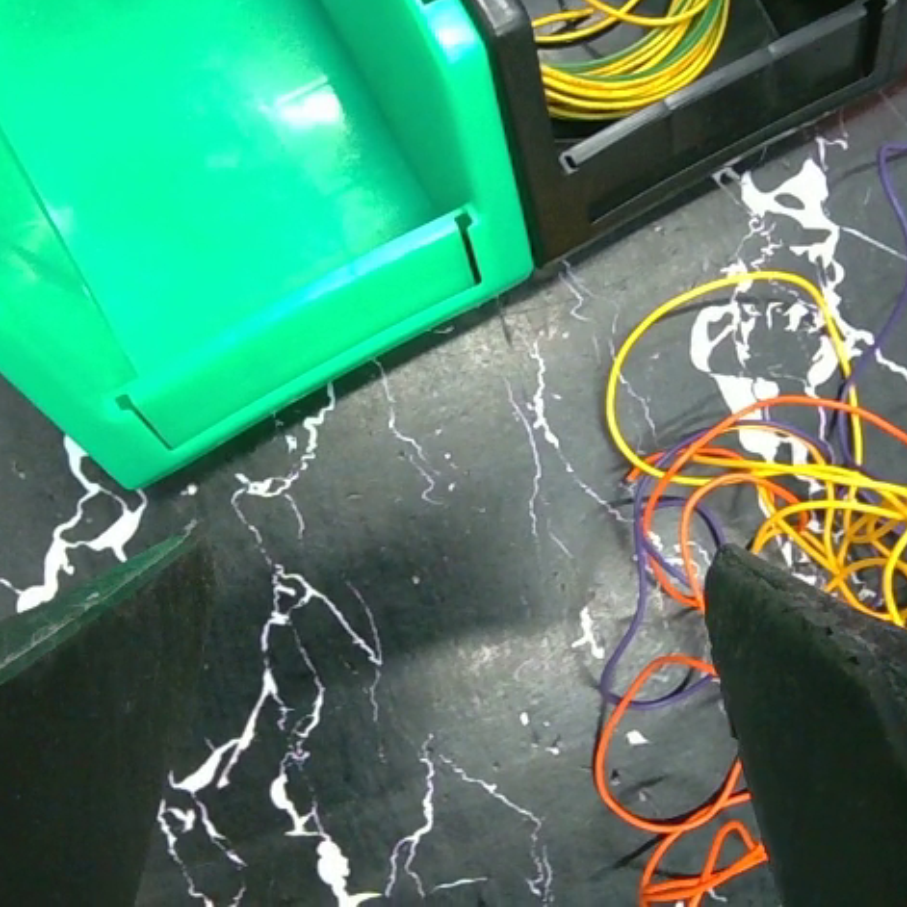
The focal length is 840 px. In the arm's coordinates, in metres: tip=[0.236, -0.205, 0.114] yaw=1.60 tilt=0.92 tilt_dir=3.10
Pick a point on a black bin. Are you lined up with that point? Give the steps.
Black bin: at (630, 29)
Where the gripper would land if lowered vertically: (427, 525)
Offset right in the image ≈ 0.059 m
Offset up in the image ≈ 0.146 m
Image right, in the arm's axes = (cos(yaw), sin(yaw)) = (cos(1.60), sin(1.60)) = (-0.029, 1.000)
Image up, in the arm's axes = (-sin(yaw), cos(yaw)) = (-1.000, -0.029)
Move = offset right * image right + offset up * image up = 0.059 * (-0.029, 1.000) + 0.146 * (-1.000, -0.029) = (-0.148, 0.055) m
Goal = tip + move = (0.236, -0.205) + (-0.148, 0.055) = (0.088, -0.150) m
Distance to move = sqrt((-0.148)^2 + 0.055^2) = 0.158 m
Lined up (within 0.02 m)? 0.158 >= 0.02, so no
